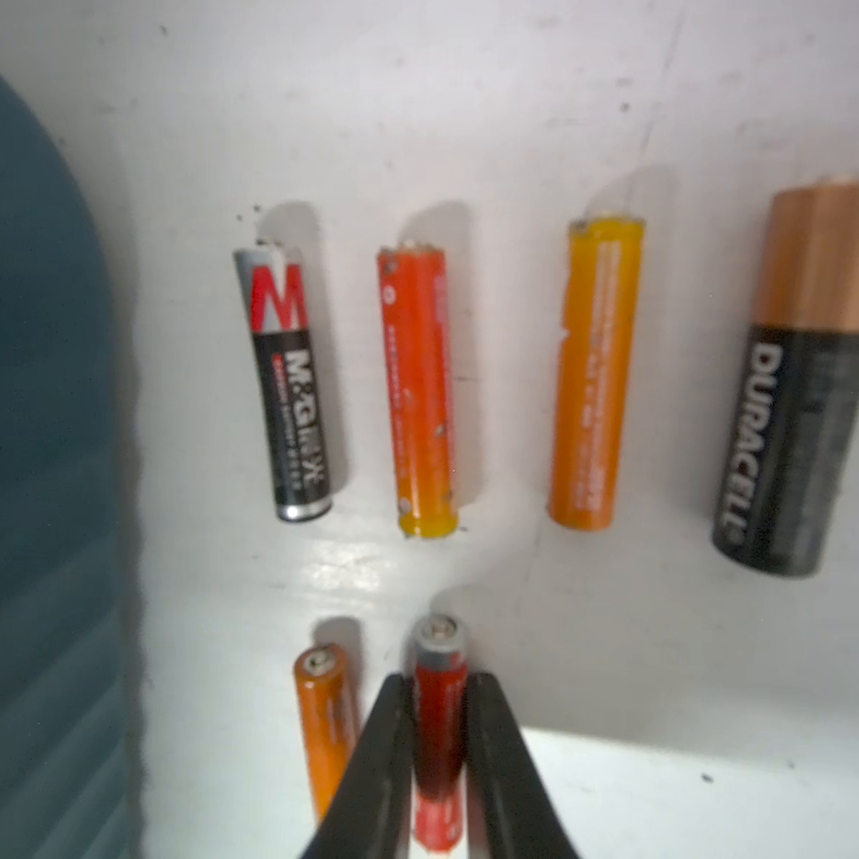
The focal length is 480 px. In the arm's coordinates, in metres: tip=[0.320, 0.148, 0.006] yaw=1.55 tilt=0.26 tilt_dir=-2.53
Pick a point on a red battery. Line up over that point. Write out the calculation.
Red battery: pixel (438, 736)
Spot straight below the gripper: (427, 703)
Gap right in the image ≈ 0.003 m
Gap up in the image ≈ 0.001 m
Image right, in the arm's axes = (cos(yaw), sin(yaw)) = (cos(1.55), sin(1.55)) = (0.021, 1.000)
Image up, in the arm's axes = (-sin(yaw), cos(yaw)) = (-1.000, 0.021)
Move = gap right × image right + gap up × image up = 0.003 × (0.021, 1.000) + 0.001 × (-1.000, 0.021) = (-0.001, 0.003) m
New position = tip + move = (0.320, 0.148) + (-0.001, 0.003) = (0.319, 0.151) m
Distance to move = √((-0.001)² + 0.003²) = 0.003 m
Lined up before moving (within 0.02 m)? 0.003 < 0.02, so yes
